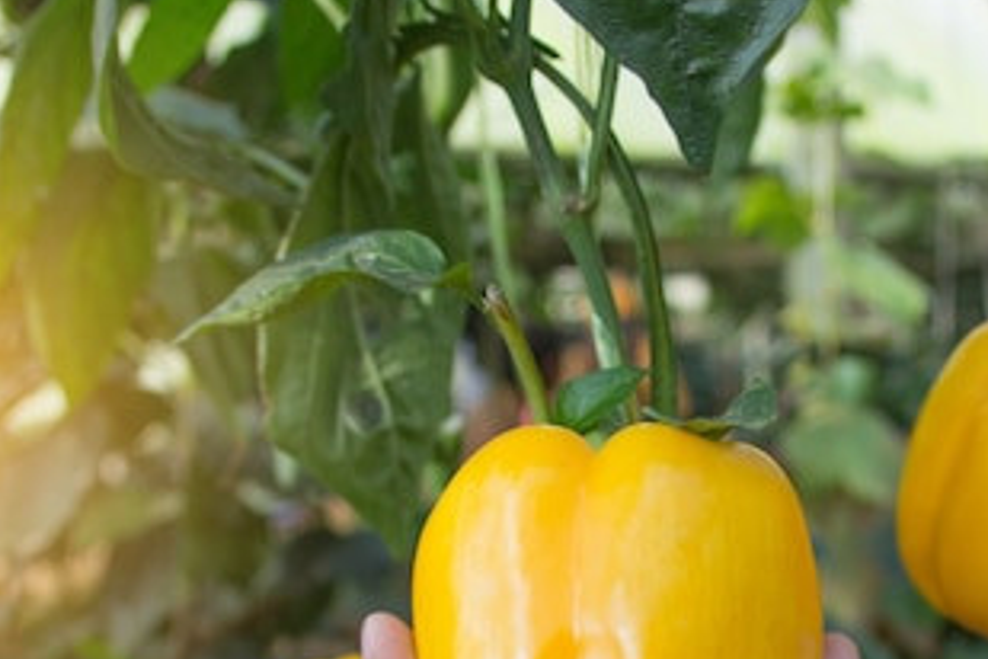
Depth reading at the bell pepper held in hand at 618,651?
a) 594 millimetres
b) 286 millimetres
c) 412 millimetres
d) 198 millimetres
c
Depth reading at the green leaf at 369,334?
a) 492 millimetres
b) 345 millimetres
a
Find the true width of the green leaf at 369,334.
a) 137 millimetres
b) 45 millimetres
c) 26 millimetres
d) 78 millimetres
b
